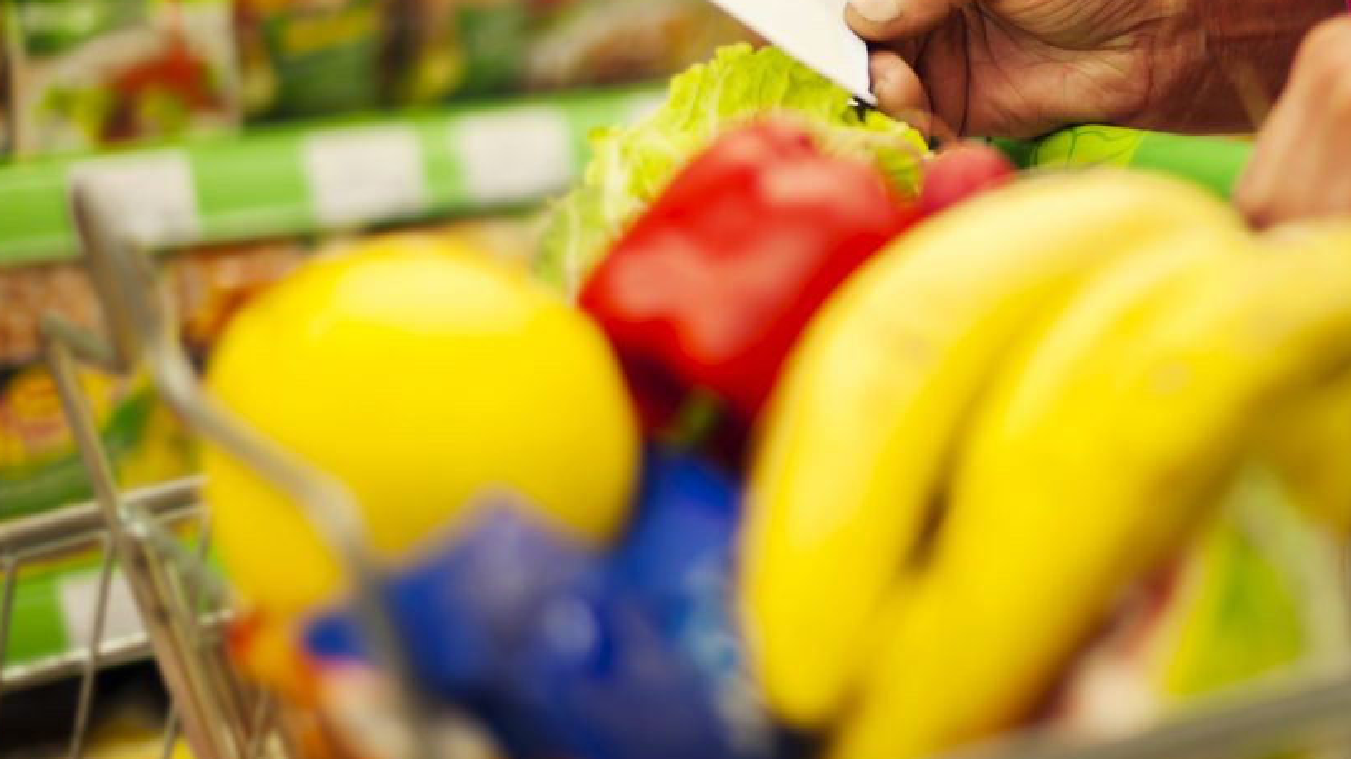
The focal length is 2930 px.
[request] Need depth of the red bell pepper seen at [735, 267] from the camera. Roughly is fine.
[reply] ~85 centimeters.
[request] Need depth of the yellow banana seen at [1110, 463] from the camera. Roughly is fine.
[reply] ~73 centimeters.
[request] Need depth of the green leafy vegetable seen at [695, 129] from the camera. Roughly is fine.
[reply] ~107 centimeters.
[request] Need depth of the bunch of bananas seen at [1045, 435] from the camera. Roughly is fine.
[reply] ~75 centimeters.
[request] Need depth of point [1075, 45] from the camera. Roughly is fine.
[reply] ~132 centimeters.
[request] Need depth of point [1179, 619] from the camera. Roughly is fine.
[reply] ~74 centimeters.
